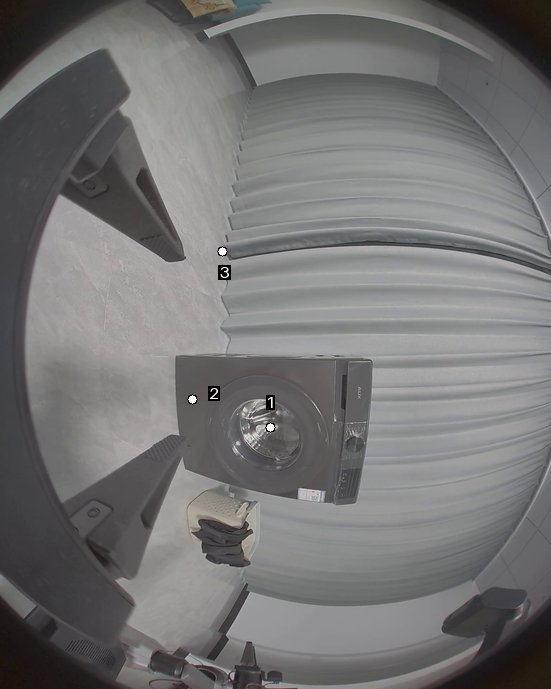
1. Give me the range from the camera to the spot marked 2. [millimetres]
Measured from the camera, the spot marked 2 is 770 mm away.
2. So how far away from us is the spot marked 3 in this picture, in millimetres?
The spot marked 3 is at a depth of 1205 mm.
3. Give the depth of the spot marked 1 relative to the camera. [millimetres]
Along the camera's viewing axis, the spot marked 1 is 777 mm out.
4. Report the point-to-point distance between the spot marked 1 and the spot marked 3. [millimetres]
Going straight from the spot marked 1 to the spot marked 3 covers 1157 mm.
